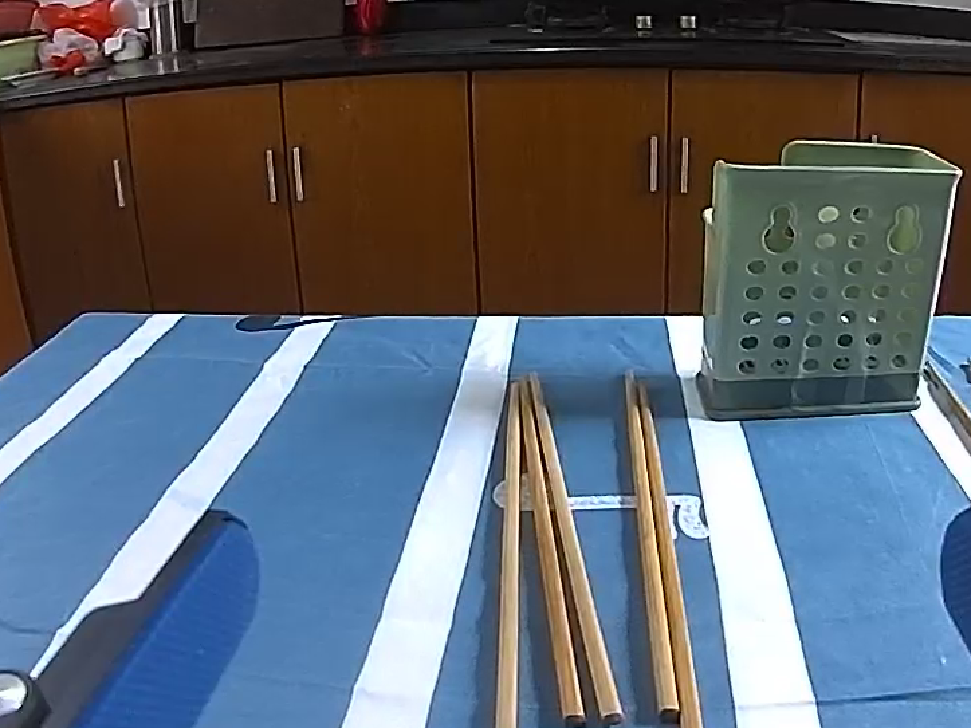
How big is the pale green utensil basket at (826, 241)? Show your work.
Physical size ≈ 15.3 cm
Edges: (824, 414), (833, 142)
Size in the image = √((833 − 824)² + (414 − 142)²) = 272 px
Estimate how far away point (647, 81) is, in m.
1.488
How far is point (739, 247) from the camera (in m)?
0.406
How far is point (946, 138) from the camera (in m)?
1.533
